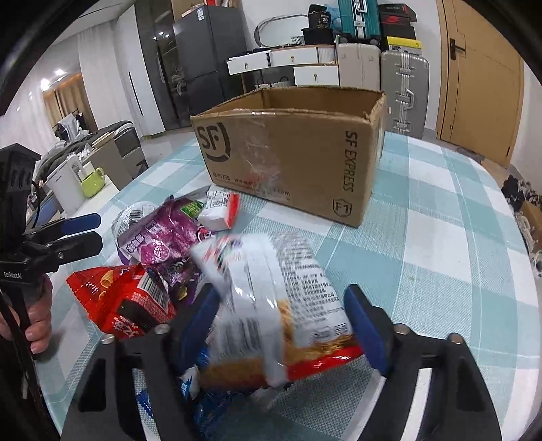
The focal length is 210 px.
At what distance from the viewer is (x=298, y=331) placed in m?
0.091

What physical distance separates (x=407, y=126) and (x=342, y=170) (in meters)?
1.663

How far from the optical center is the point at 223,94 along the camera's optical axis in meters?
1.781

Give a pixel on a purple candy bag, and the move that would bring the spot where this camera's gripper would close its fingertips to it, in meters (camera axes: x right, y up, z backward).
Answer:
(162, 244), offset (-0.090, 0.029, -0.010)

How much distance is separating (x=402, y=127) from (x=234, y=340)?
180.3cm

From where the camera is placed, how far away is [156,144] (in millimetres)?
2407

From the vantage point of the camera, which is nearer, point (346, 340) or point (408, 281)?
point (346, 340)

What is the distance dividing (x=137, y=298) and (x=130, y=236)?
0.161ft

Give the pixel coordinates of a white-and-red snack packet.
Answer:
(271, 305)

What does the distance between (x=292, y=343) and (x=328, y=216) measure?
0.146 metres

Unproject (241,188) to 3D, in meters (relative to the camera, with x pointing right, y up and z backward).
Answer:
(-0.050, 0.058, -0.258)

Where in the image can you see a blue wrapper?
[203,403]

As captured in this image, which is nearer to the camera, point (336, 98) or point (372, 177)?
point (372, 177)

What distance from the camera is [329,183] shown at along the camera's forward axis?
0.590 ft

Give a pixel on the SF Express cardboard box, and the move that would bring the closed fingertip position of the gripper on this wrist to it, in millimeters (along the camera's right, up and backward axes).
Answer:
[291,149], offset (8, 113, -47)

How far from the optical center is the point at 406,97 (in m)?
1.098

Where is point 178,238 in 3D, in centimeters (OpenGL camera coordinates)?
(-8.0, -0.3, -14.8)

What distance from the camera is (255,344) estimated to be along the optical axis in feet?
0.290

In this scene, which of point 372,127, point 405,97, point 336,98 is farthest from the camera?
point 405,97

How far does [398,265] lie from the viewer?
0.167 meters

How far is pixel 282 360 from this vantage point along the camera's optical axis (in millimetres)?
87
